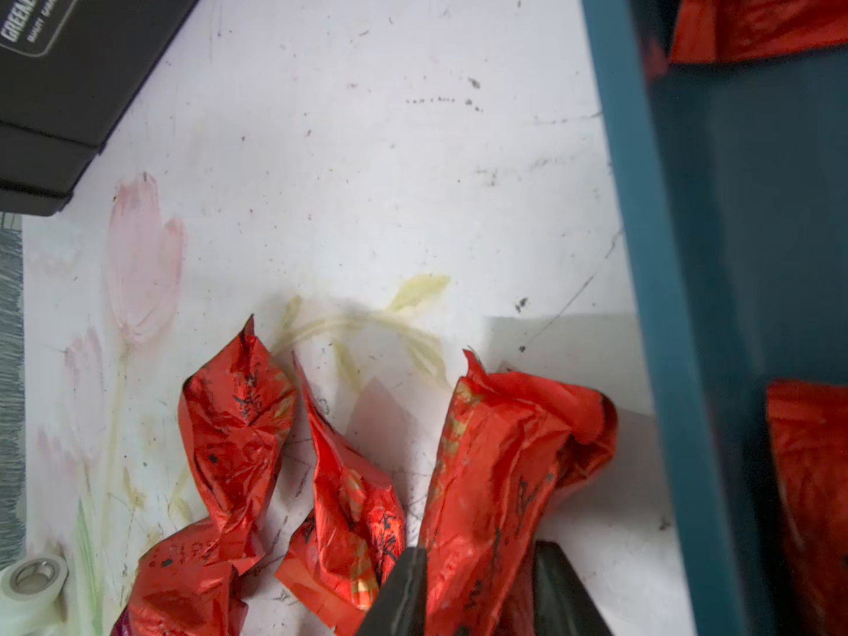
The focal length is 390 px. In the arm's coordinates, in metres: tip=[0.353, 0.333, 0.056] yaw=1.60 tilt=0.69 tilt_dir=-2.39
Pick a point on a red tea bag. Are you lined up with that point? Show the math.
Red tea bag: at (503, 473)
Where the gripper would land if lowered vertically: (478, 568)
Gap right in the picture ≈ 0.005 m
Gap up in the picture ≈ 0.021 m
Picture right, in the arm's axes = (cos(yaw), sin(yaw)) = (cos(1.60), sin(1.60)) = (-0.029, 1.000)
Picture up, in the arm's axes = (-sin(yaw), cos(yaw)) = (-1.000, -0.029)
Move = gap right × picture right + gap up × picture up = 0.005 × (-0.029, 1.000) + 0.021 × (-1.000, -0.029) = (-0.021, 0.004) m
New position = tip + move = (0.353, 0.333) + (-0.021, 0.004) = (0.332, 0.337) m
Distance to move = √((-0.021)² + 0.004²) = 0.021 m
Lined up (within 0.02 m)? 0.021 ≥ 0.02, so no
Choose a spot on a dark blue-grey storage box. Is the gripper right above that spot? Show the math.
Dark blue-grey storage box: at (830, 212)
Where the gripper would land if lowered vertically: (478, 568)
Gap right in the picture ≈ 0.073 m
Gap up in the picture ≈ 0.079 m
Picture right, in the arm's axes = (cos(yaw), sin(yaw)) = (cos(1.60), sin(1.60)) = (-0.029, 1.000)
Picture up, in the arm's axes = (-sin(yaw), cos(yaw)) = (-1.000, -0.029)
Move = gap right × picture right + gap up × picture up = 0.073 × (-0.029, 1.000) + 0.079 × (-1.000, -0.029) = (-0.081, 0.071) m
New position = tip + move = (0.353, 0.333) + (-0.081, 0.071) = (0.272, 0.404) m
Distance to move = √((-0.081)² + 0.071²) = 0.108 m
Lined up (within 0.02 m)? 0.108 ≥ 0.02, so no
